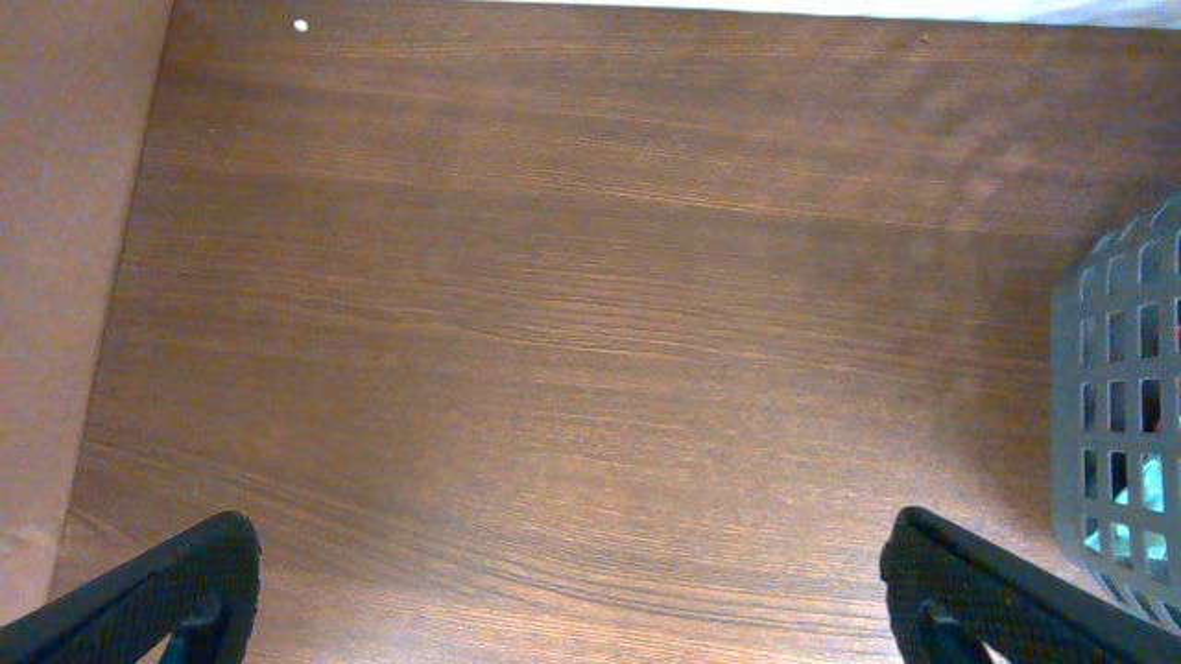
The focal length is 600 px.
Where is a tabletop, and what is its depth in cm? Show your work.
Position in the image: (552, 332)
Opposite edges: (108, 321), (1047, 362)
Apparent span = sqrt((1047 - 108)**2 + (362 - 321)**2) = 940 px
Physical span ~ 65.8 cm
Distance from the camera = focal length * physical span / apparent span = 600 * 65.8 / 940 = 42.0 cm
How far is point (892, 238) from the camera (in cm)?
39.9
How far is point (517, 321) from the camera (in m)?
0.42
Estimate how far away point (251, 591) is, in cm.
8.5
